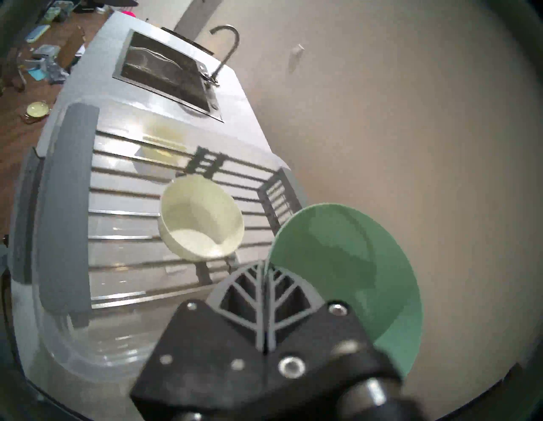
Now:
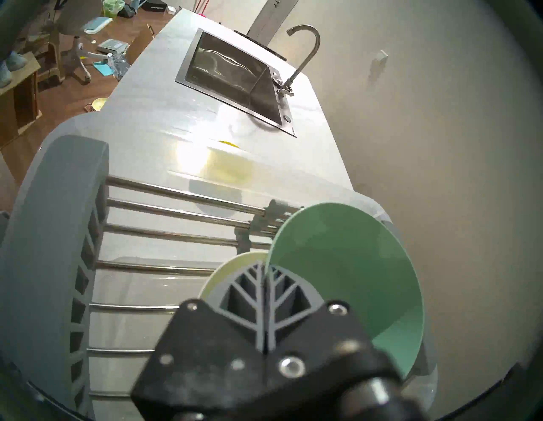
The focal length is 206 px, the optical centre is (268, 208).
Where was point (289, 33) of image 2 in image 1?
[212, 32]
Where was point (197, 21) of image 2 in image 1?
[128, 22]
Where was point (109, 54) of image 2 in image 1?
[42, 59]
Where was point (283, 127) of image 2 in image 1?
[211, 113]
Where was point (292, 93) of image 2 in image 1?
[218, 85]
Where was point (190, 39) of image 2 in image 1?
[123, 39]
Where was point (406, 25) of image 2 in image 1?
[320, 20]
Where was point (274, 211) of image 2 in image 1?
[201, 153]
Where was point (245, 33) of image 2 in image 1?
[173, 30]
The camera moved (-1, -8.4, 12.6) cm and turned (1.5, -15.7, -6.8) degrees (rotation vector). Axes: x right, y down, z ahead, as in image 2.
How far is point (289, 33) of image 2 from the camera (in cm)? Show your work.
Same point in image 1: (212, 32)
Lens distortion: too large to triangulate
Estimated depth ≈ 63.3 cm
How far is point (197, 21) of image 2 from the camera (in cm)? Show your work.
Same point in image 1: (128, 22)
Lens distortion: too large to triangulate
Estimated depth ≈ 85.0 cm
